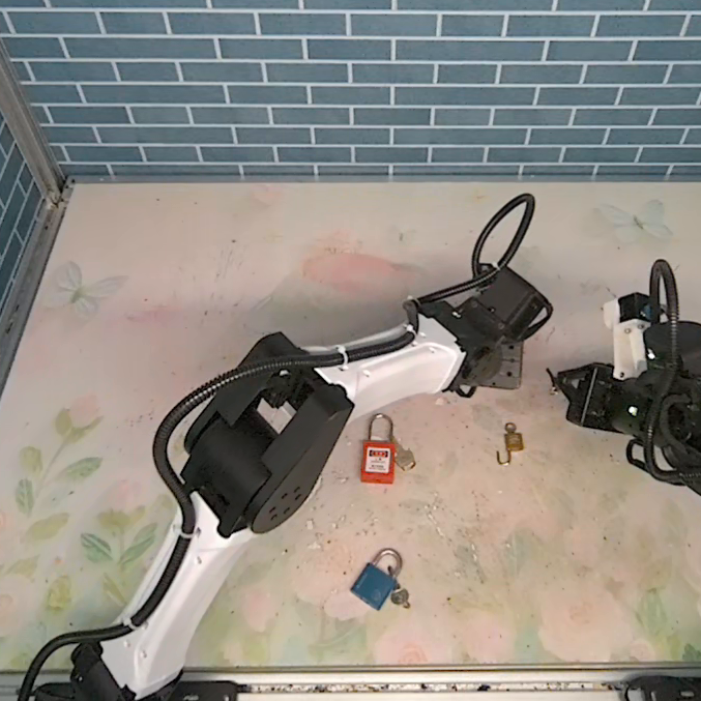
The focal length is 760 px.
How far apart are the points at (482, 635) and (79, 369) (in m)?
0.622
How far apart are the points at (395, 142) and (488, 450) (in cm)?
51.4
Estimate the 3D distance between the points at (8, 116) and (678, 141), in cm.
103.8
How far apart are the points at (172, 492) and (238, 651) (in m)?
0.337
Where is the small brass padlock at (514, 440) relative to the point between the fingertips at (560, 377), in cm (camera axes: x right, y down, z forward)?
-4.4, 8.8, 6.0
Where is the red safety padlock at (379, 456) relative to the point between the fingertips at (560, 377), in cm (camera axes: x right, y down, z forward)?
-21.0, 10.1, 3.5
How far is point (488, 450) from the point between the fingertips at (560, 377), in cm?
14.0
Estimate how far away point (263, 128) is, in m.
1.193
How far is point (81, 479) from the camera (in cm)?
91.4
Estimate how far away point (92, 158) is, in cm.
123.9
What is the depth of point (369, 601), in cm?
82.3
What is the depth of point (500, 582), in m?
0.843
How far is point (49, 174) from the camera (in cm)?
123.4
